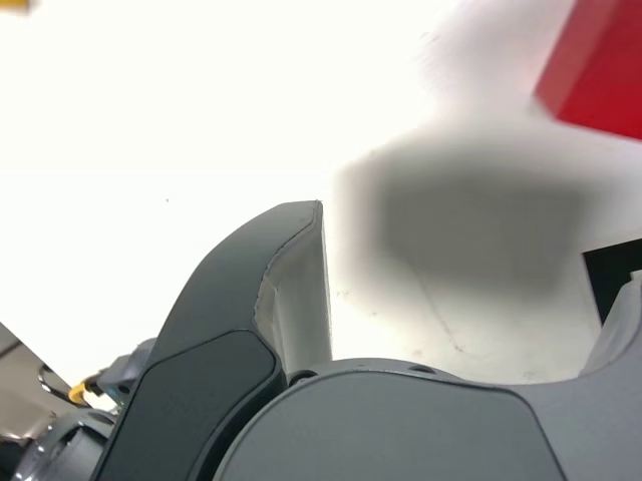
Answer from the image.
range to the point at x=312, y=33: 16.8cm.
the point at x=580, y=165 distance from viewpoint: 17.0cm.
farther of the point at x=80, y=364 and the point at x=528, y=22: The point at x=80, y=364.
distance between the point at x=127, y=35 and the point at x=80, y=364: 31.8cm.
